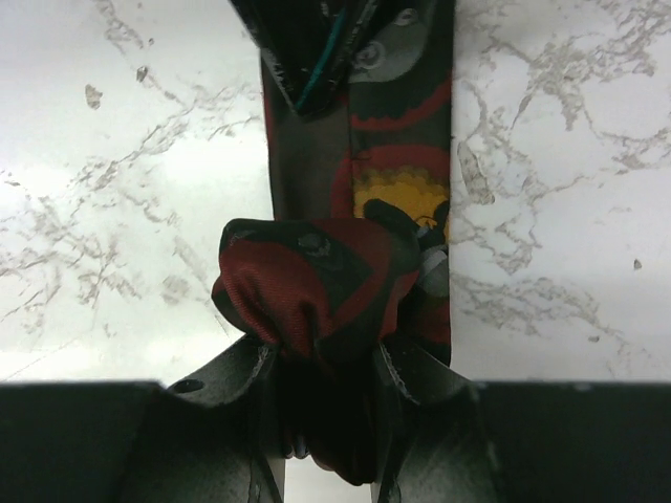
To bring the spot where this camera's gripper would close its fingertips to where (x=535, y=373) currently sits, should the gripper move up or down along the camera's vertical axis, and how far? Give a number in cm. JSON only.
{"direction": "down", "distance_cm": 2.8}

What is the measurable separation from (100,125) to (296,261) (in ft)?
0.453

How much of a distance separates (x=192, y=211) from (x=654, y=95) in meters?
0.189

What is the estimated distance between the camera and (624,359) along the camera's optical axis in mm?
160

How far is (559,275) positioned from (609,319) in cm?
2.6

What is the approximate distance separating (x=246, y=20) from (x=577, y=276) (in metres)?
0.150

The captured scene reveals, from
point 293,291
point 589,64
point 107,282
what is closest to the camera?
point 293,291

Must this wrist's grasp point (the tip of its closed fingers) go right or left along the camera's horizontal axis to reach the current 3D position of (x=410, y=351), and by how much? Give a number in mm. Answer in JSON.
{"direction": "right", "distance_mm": 20}

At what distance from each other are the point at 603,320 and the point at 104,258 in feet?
0.695

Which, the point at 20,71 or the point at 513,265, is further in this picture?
the point at 20,71

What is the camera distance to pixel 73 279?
18.6 centimetres

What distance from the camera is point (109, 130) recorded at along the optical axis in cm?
18.1

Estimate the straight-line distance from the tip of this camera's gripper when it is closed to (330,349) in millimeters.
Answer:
51

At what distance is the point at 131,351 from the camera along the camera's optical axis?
0.603 ft

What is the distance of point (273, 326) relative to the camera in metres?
0.100

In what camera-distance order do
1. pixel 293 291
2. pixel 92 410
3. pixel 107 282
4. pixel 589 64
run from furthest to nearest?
pixel 107 282
pixel 589 64
pixel 293 291
pixel 92 410

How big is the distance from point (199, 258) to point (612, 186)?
170 millimetres

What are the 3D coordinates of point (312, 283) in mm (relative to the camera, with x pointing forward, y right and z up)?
(97, -5, -7)

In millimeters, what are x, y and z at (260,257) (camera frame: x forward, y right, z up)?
(99, -18, -1)

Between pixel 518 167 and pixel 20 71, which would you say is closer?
pixel 518 167

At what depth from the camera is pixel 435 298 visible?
0.519ft

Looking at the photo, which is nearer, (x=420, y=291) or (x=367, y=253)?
(x=367, y=253)

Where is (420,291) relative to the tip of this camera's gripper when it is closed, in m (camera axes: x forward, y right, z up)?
(0.008, 0.035, 0.006)

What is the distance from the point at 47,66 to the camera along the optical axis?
183 millimetres

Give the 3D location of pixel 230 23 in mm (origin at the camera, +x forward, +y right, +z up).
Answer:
(172, -44, 97)

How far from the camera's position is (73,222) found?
184mm

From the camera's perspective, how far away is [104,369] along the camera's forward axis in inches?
7.31
